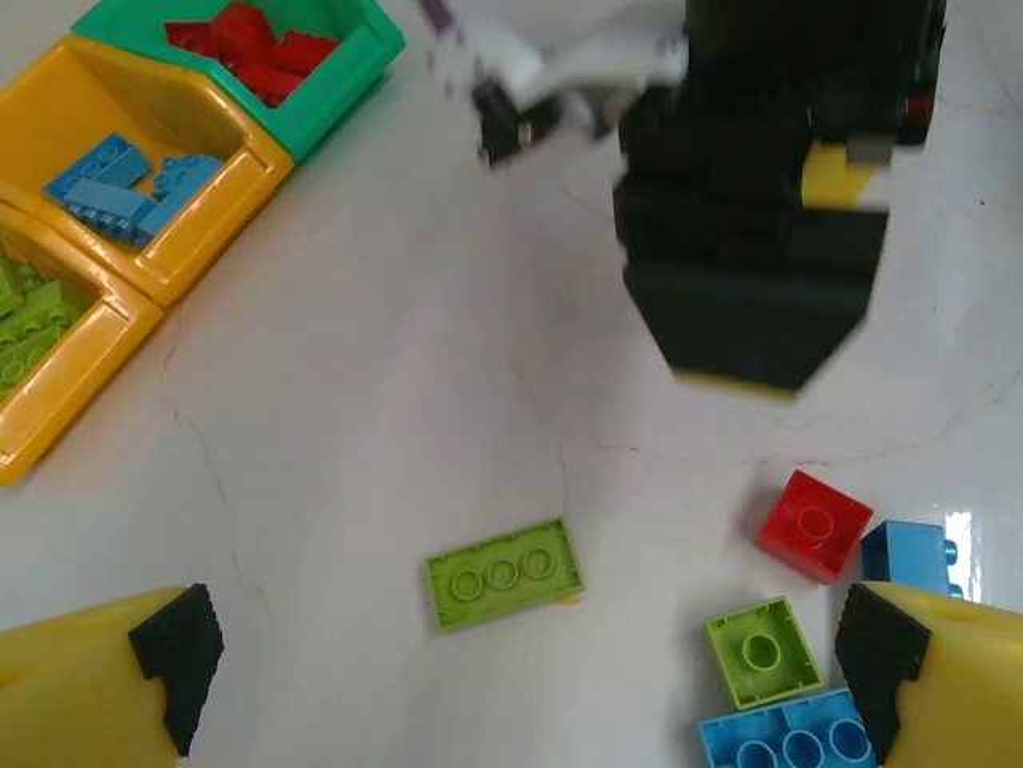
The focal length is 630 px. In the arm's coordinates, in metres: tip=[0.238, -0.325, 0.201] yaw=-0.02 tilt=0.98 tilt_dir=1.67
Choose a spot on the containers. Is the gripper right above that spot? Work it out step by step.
Containers: pixel (216, 232)
Spot straight below the gripper: (607, 692)
Error right in the image ~ -0.206 m
Error up in the image ~ 0.245 m
Image right, in the arm's axes = (cos(yaw), sin(yaw)) = (cos(-0.02), sin(-0.02)) = (1.000, -0.020)
Image up, in the arm's axes = (-sin(yaw), cos(yaw)) = (0.020, 1.000)
Move = error right * image right + error up * image up = -0.206 * (1.000, -0.020) + 0.245 * (0.020, 1.000) = (-0.201, 0.249) m
New position = tip + move = (0.238, -0.325) + (-0.201, 0.249) = (0.037, -0.076) m
Distance to move = sqrt((-0.201)**2 + 0.249**2) = 0.320 m
Lined up (within 0.02 m)? 0.320 >= 0.02, so no
